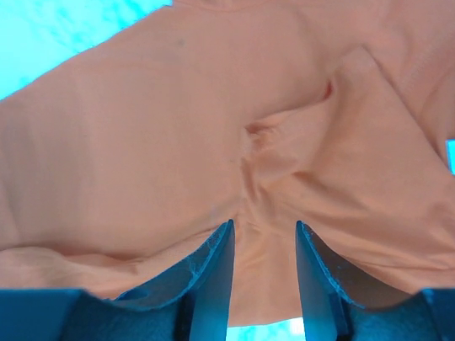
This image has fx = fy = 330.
[request] By how much, and which way, is the orange t-shirt at (266, 106) off to the side of the gripper?
[reply] Measured left/right from the fingertips, the orange t-shirt at (266, 106) sits 0.2 centimetres right.
[request] remaining end effector advance to the orange t-shirt at (266, 106)?
[reply] The approach-axis offset between the TCP and the orange t-shirt at (266, 106) is 16.4 centimetres.
